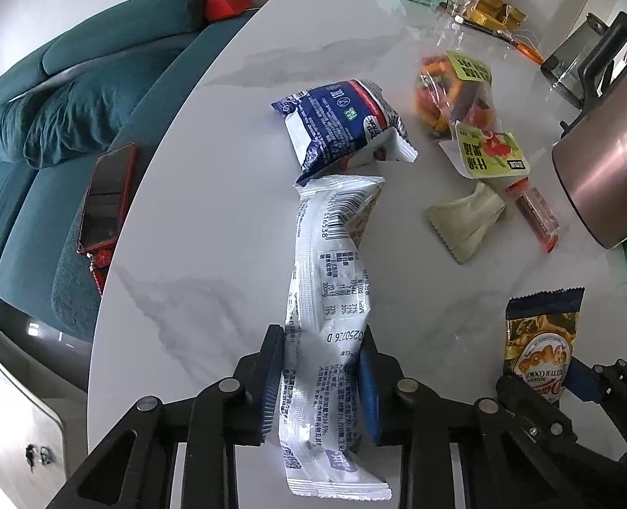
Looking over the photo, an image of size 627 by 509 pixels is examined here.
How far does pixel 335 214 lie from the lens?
0.115 metres

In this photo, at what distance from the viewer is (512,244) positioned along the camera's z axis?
15.9cm

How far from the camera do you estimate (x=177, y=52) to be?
53.1 cm

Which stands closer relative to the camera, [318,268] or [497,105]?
[318,268]

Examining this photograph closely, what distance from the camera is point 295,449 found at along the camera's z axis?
0.306 ft

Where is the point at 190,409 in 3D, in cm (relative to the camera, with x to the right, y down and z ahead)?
(-3.8, 4.7, 7.0)

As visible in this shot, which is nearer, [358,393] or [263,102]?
[358,393]

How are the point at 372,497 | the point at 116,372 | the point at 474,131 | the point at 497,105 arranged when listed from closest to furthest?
the point at 372,497 → the point at 116,372 → the point at 474,131 → the point at 497,105

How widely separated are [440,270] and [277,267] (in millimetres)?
91

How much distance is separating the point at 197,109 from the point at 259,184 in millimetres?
98

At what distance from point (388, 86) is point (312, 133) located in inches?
5.22

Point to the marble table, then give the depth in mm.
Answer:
(207,238), 142 mm

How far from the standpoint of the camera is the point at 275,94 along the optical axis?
0.193m

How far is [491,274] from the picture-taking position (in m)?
0.148

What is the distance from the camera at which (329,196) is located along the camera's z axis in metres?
0.121

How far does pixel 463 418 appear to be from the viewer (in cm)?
6.3

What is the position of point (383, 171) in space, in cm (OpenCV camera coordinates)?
(4.5, -5.4, 16.9)

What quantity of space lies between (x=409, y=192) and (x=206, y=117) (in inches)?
6.11

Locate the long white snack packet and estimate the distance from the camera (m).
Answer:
[330, 318], 0.106 m
